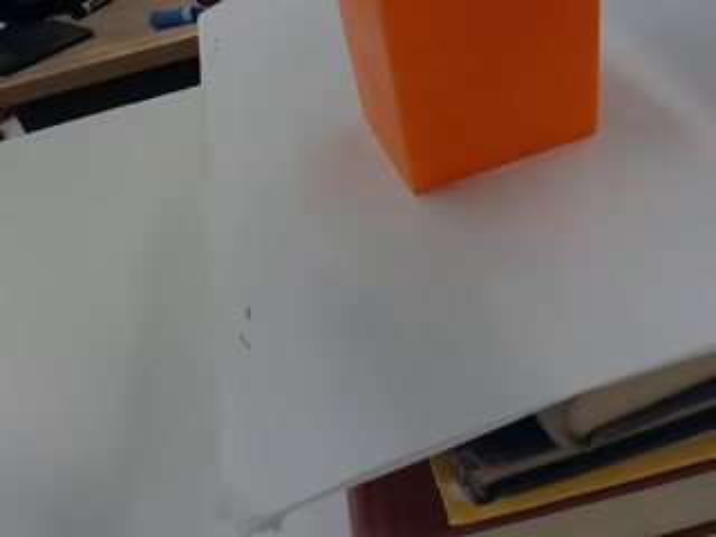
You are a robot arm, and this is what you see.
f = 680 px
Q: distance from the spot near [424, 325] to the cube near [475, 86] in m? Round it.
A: 0.06
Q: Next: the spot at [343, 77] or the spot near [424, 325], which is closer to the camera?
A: spot near [424, 325]
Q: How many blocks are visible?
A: Just one
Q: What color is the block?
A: The block is orange.
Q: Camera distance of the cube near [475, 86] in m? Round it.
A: 0.16
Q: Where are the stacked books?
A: Under the white surface
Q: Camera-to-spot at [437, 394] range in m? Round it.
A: 0.13
